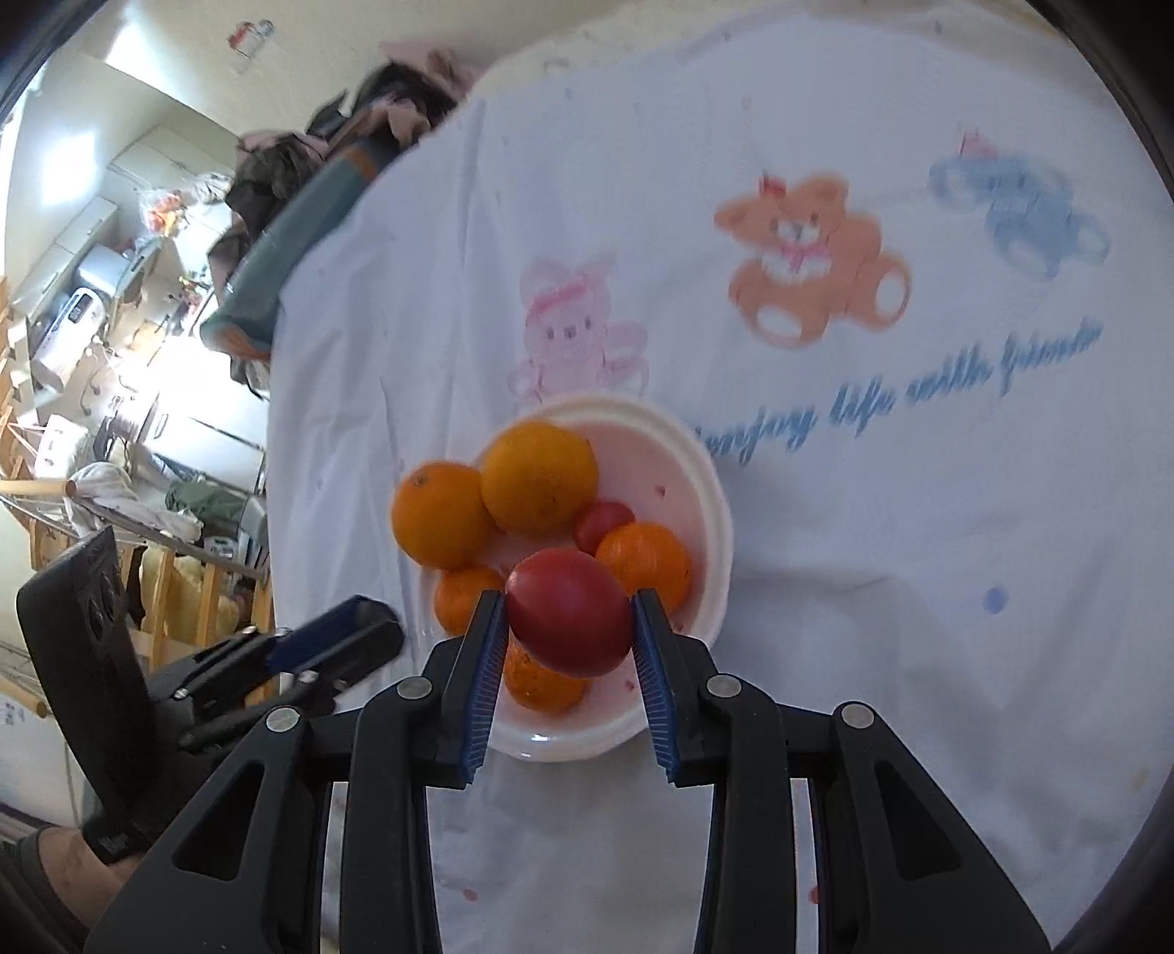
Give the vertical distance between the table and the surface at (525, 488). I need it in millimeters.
36

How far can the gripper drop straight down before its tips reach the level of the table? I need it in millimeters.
82

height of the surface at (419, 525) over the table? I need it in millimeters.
52

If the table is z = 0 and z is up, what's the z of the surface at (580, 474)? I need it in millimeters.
19

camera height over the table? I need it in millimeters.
191

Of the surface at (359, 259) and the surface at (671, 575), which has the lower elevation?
surface at (671, 575)

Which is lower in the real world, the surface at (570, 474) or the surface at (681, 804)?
surface at (681, 804)

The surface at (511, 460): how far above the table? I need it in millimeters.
44

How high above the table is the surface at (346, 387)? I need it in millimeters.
36

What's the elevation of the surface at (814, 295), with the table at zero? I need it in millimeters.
0

